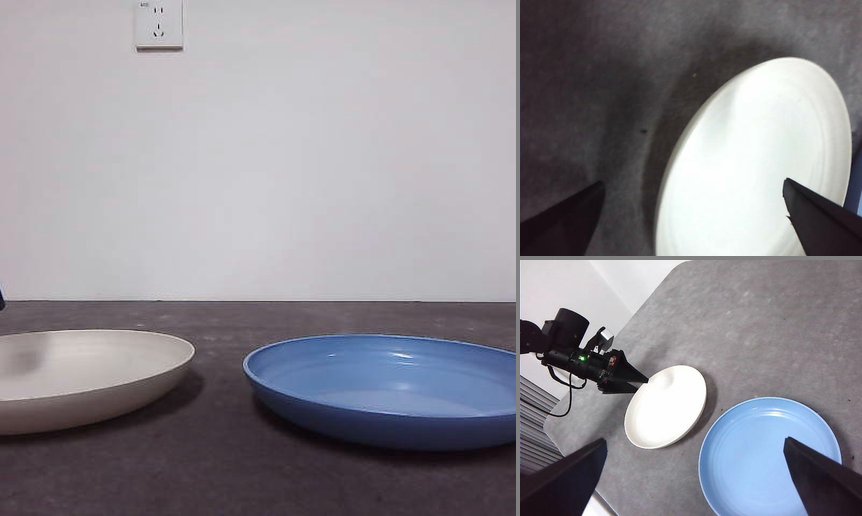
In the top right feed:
How much does the wrist need to advance for the fingertips to be even with the white plate at (755, 175)?
Answer:
approx. 6.9 centimeters
How much lateral travel brings the tool tip in line with the white plate at (755, 175)?
Answer:
right 4.9 centimeters
